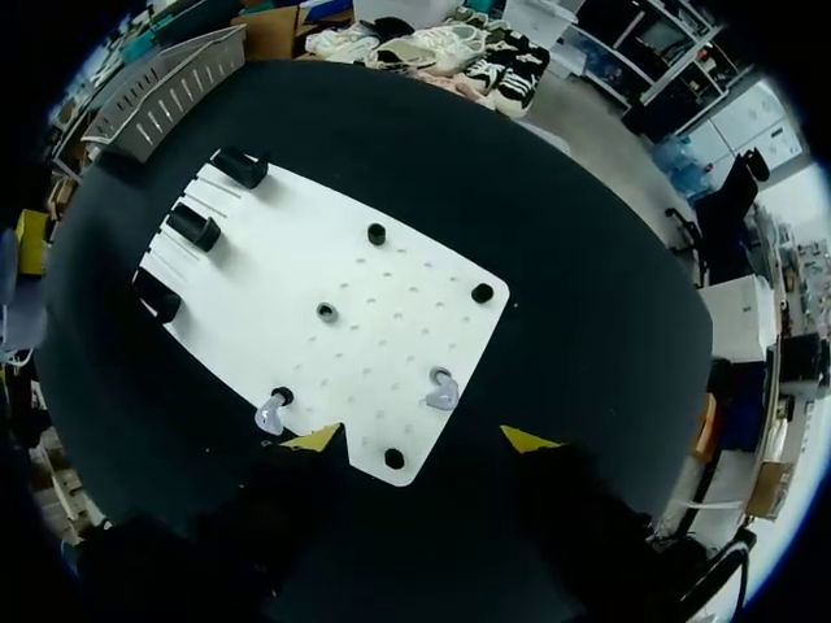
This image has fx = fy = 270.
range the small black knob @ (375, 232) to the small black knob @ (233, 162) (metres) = 0.14
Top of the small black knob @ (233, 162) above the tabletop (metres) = 0.04
